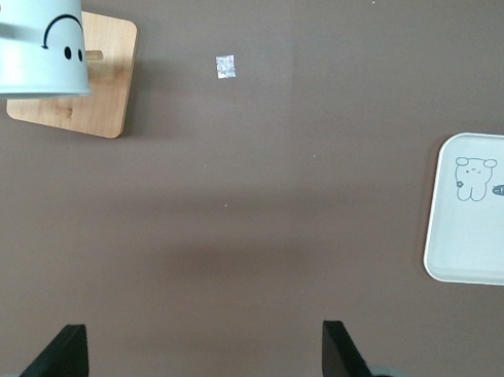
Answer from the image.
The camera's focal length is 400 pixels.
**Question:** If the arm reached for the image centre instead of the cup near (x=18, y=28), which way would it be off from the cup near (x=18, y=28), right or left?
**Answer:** right

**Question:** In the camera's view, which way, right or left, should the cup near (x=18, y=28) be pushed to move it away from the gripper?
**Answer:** left

